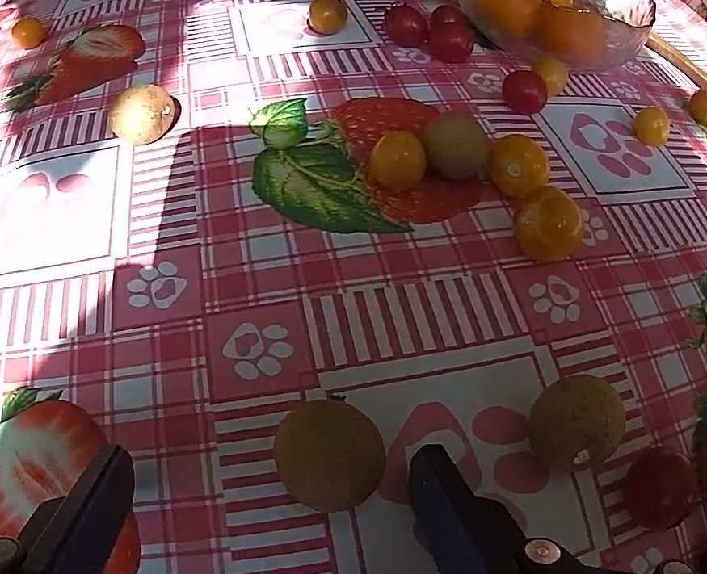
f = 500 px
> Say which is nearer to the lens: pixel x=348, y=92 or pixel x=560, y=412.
pixel x=560, y=412
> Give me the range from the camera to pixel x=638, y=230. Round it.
approx. 18 cm
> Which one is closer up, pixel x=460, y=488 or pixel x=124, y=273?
pixel x=460, y=488
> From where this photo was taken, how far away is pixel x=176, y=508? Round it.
approx. 11 cm
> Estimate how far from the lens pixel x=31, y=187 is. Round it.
approx. 17 cm
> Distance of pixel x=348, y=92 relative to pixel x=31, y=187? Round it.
approx. 14 cm
